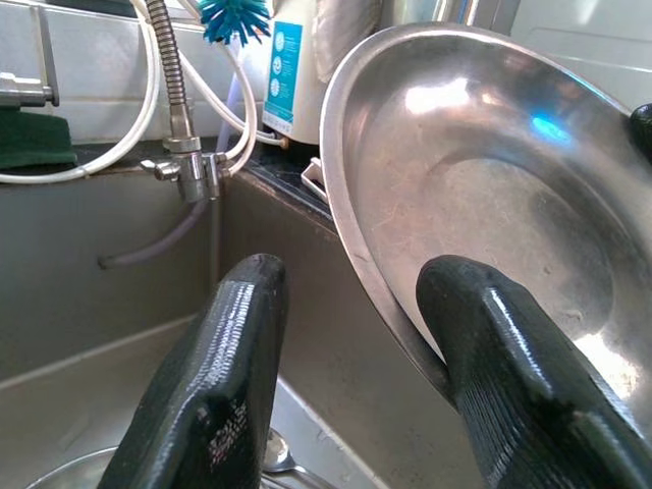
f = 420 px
range to the spot at pixel <37, 141> (millimeters) = 362
Distance (the spot at pixel <99, 443>, the spot at pixel <37, 141>) (millimeters) = 283
range to the spot at pixel <66, 147> (millimeters) = 377
the spot at pixel <227, 299> range from camera (millimeters) = 72
the spot at pixel <550, 63> distance from viewpoint (millimeters) = 193
the spot at pixel <99, 443> camera range (millimeters) = 374
the spot at pixel <17, 191> z distance from camera (millimeters) = 342
